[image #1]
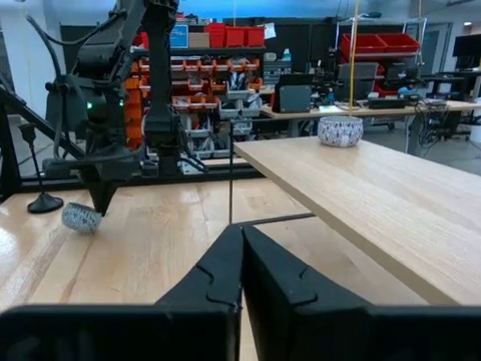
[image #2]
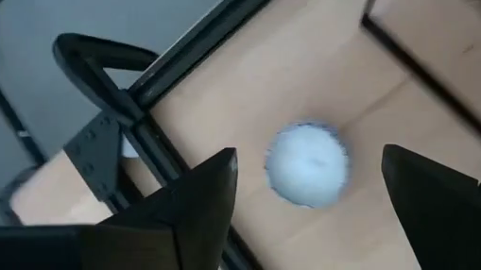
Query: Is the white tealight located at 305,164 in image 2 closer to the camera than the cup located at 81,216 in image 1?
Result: yes
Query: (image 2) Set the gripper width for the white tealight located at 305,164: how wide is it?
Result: 5.7 centimetres
